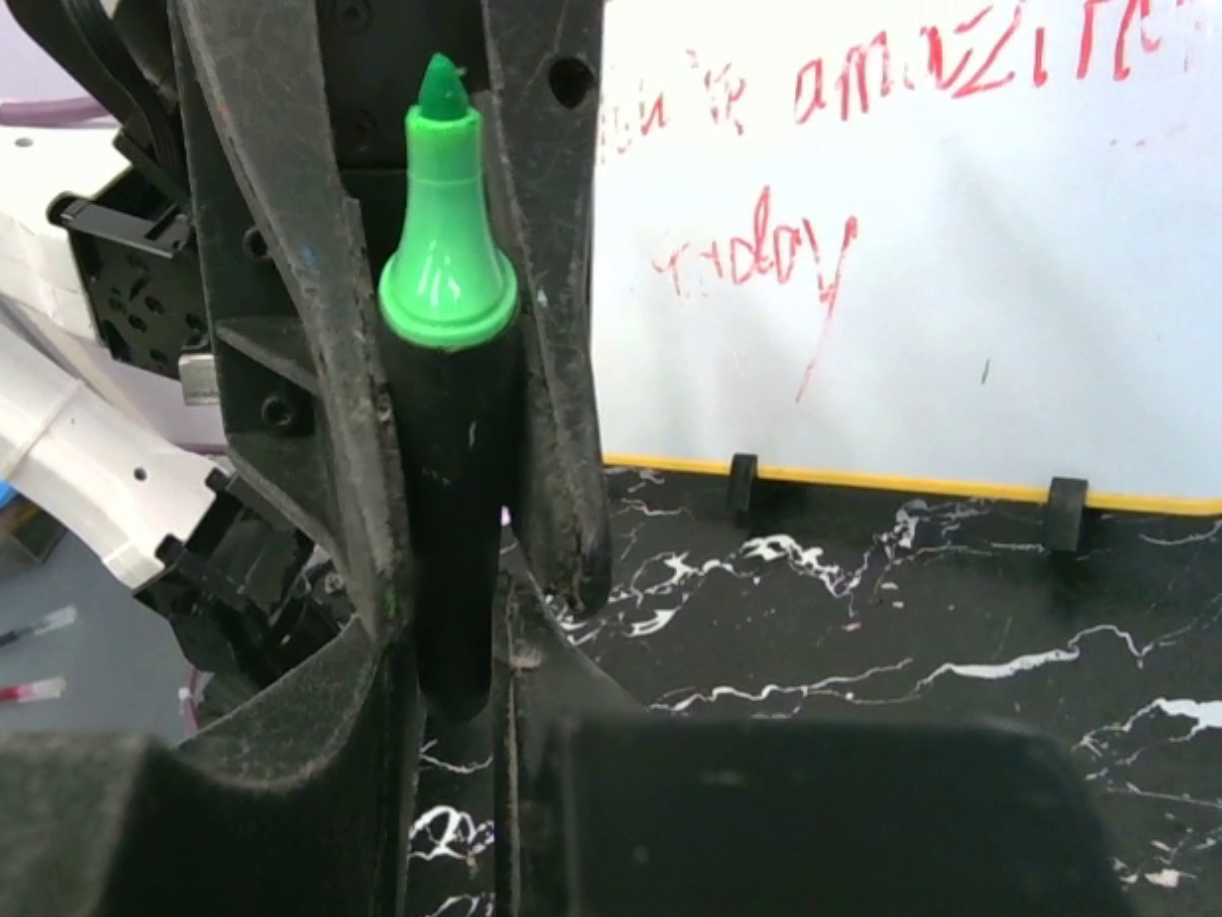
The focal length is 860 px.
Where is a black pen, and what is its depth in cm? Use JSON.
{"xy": [451, 497], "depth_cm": 11.0}
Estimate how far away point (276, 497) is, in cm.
14.4
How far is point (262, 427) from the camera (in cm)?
15.8
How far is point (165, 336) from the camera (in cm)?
27.1
